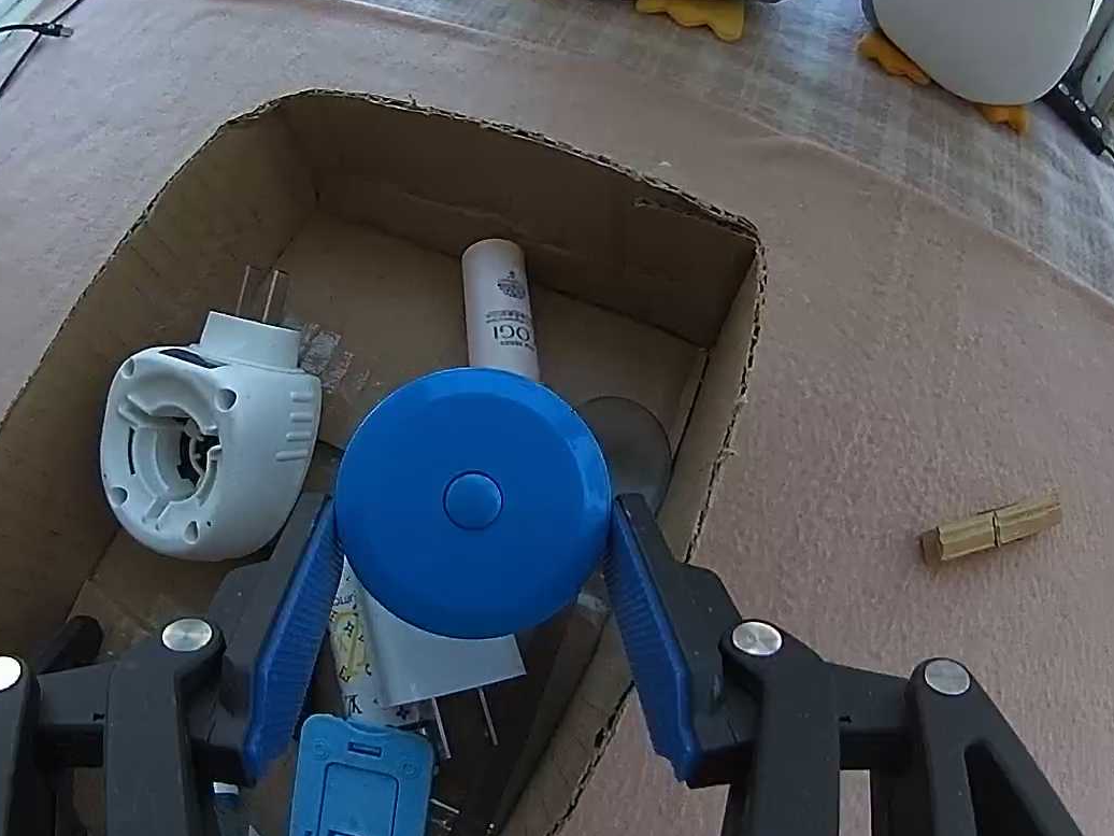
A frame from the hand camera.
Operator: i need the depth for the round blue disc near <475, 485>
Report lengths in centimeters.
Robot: 11.1 centimeters
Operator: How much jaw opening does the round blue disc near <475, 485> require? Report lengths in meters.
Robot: 0.047 meters
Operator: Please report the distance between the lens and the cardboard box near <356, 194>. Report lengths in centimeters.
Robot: 23.3 centimeters
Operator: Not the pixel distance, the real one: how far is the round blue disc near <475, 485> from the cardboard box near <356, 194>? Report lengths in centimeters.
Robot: 15.0 centimeters
